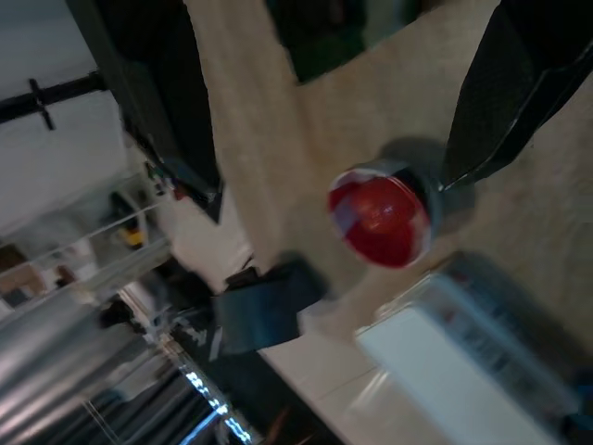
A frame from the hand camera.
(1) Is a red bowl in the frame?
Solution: Yes
